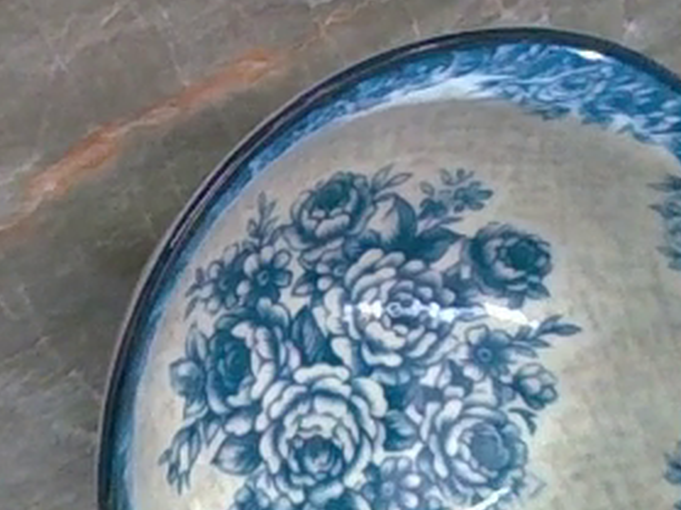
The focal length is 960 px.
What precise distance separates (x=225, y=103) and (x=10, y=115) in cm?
3.9

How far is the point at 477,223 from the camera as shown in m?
0.181

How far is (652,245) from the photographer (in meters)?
0.171

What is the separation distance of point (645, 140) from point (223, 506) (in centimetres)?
9.0

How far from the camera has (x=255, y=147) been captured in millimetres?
117

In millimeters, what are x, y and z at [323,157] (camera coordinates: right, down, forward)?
(-3, -16, 161)

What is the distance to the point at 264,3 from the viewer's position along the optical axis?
0.177m

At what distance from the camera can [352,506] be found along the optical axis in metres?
0.181

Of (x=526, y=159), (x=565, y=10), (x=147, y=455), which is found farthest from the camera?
(x=565, y=10)

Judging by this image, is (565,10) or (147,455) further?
(565,10)

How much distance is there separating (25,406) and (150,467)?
0.103 feet

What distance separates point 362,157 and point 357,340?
0.120ft

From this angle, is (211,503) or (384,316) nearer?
(211,503)

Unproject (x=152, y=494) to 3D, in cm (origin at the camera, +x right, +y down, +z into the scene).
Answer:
(-2.9, 3.7, 14.5)

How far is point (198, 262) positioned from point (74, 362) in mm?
34

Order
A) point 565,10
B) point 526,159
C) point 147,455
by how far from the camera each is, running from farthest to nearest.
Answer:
point 565,10 > point 526,159 > point 147,455

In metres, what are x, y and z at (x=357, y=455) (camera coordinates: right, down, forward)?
(0.003, 0.038, 0.183)

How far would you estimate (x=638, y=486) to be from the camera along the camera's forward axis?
0.180m

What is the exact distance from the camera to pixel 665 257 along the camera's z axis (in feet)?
0.562

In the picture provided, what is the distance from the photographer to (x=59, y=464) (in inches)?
6.60

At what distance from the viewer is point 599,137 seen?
0.516 ft
